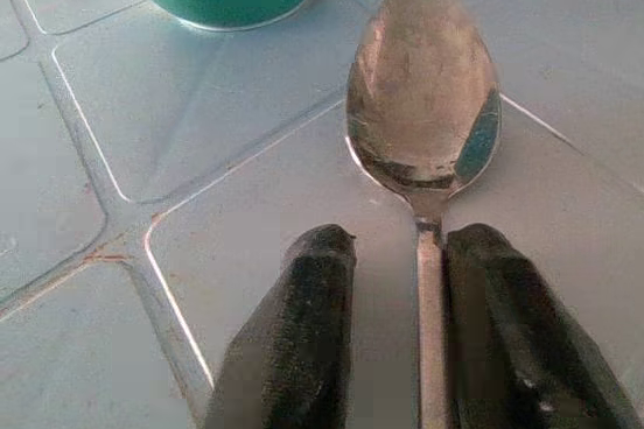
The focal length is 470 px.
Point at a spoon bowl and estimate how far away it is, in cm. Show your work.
Pixel: (421, 79)
Opposite edges: (348, 100), (497, 85)
Apparent size = √((497 - 348)² + (100 - 85)²) = 150 px
Actual size ≈ 4.1 cm
Depth = focal length × actual size / apparent size = 470 × 4.1 / 150 = 12.8 cm
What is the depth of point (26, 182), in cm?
12.9
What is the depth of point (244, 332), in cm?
7.8
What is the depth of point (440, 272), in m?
0.10
